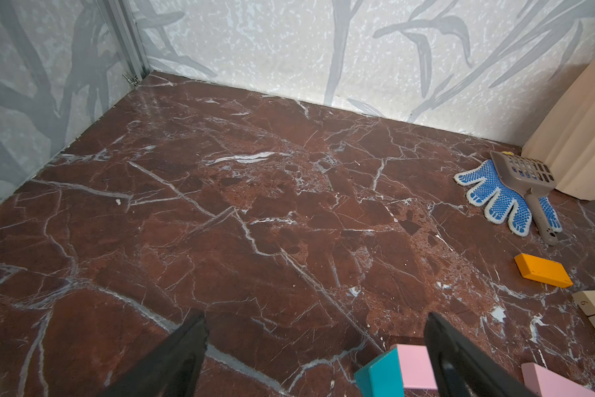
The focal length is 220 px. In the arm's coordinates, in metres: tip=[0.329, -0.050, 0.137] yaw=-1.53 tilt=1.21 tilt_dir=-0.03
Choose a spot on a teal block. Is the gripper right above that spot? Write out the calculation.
Teal block: pixel (376, 376)
Where the gripper would land: (286, 370)
Error right in the picture: about 0.066 m
Error up in the picture: about -0.006 m
Picture right, in the arm's axes = (cos(yaw), sin(yaw)) = (cos(-1.53), sin(-1.53)) = (0.041, -0.999)
Picture up, in the arm's axes = (-sin(yaw), cos(yaw)) = (0.999, 0.041)
Move = error right * picture right + error up * picture up = 0.066 * (0.041, -0.999) + (-0.006) * (0.999, 0.041) = (-0.003, -0.066) m
Goal = tip + move = (0.329, -0.050) + (-0.003, -0.066) = (0.326, -0.116) m
Length of the move = sqrt((-0.003)^2 + (-0.066)^2) = 0.066 m
Lined up (within 0.02 m)? 0.066 >= 0.02, so no
